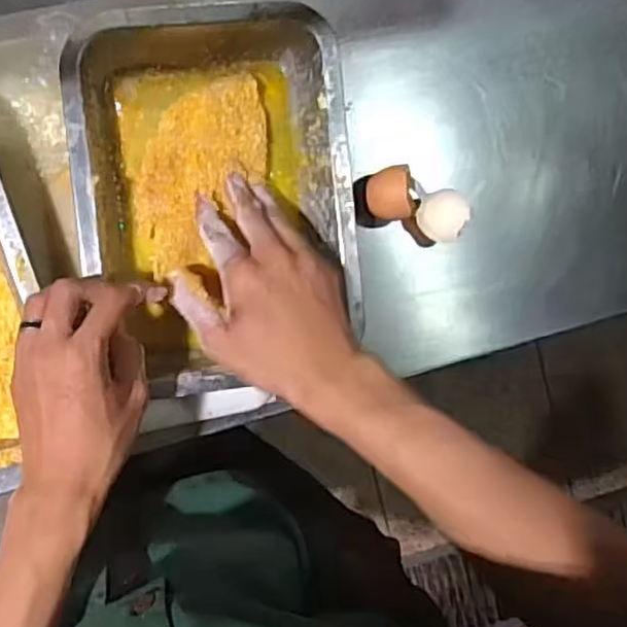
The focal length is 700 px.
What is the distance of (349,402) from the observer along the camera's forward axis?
0.422m

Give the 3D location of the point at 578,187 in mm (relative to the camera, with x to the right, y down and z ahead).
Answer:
(209, -103, 622)

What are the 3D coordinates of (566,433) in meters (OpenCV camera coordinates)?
(0.524, 0.258, 1.621)

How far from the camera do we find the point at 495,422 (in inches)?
60.25

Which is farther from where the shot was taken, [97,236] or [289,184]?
[289,184]

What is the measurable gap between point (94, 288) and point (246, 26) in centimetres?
21.4

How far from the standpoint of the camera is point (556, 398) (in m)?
1.602

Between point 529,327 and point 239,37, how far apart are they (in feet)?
1.107

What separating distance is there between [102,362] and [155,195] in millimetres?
150

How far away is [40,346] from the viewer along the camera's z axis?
1.305ft

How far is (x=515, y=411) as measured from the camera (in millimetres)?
1556

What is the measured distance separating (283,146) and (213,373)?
7.12 inches

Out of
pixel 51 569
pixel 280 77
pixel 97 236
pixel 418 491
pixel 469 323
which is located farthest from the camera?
pixel 469 323

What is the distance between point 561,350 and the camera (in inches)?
62.61

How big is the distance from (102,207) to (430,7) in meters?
0.312

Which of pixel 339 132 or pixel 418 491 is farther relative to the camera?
pixel 339 132

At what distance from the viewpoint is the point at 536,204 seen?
2.025 ft

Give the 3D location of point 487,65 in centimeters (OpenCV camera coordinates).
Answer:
(13.4, -20.0, 60.0)

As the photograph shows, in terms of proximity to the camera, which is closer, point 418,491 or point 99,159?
point 418,491

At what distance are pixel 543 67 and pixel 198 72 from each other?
0.940 feet

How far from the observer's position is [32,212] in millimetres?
487

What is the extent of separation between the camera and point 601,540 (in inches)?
14.85

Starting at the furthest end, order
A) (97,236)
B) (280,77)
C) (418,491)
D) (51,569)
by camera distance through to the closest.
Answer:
(280,77) → (97,236) → (418,491) → (51,569)
